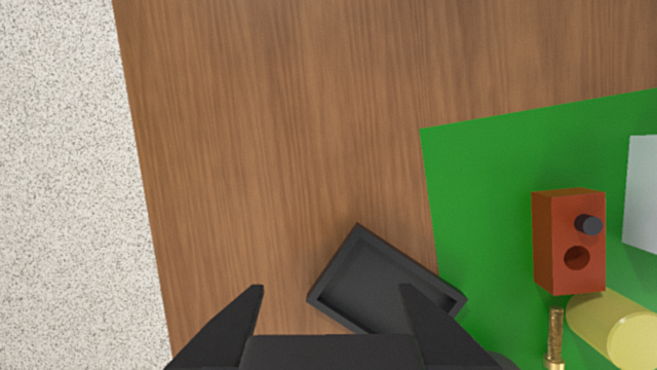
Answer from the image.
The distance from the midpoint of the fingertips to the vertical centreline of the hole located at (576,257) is 147mm.
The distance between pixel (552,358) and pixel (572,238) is 86mm.
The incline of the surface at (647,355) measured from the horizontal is 0°.
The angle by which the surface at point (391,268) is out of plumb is 90°.
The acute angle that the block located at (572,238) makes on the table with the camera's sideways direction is 84°.
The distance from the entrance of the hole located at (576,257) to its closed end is 12mm.
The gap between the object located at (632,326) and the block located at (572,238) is 7mm.
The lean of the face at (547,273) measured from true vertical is 1°.
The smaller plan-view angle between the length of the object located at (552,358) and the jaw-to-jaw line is 89°.
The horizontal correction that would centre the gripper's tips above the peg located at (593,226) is 151mm.
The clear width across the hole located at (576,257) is 16mm.
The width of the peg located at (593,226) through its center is 11mm.
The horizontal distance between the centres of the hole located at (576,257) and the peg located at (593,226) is 22mm.
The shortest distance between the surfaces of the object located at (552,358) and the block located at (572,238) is 16mm.
